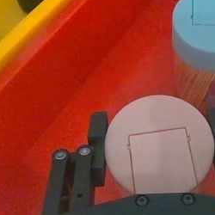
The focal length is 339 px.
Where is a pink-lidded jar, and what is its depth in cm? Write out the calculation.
Position in the image: (160, 155)
Edges: (104, 145), (212, 142)
Size in pixels = sqrt((212 - 104)^2 + (145 - 142)^2) = 108 px
Actual size ≈ 4.8 cm
Distance from the camera = focal length * actual size / size in pixels = 339 * 4.8 / 108 = 15.1 cm
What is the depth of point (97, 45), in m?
0.26
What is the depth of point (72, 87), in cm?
25.2
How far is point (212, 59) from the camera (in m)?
0.18
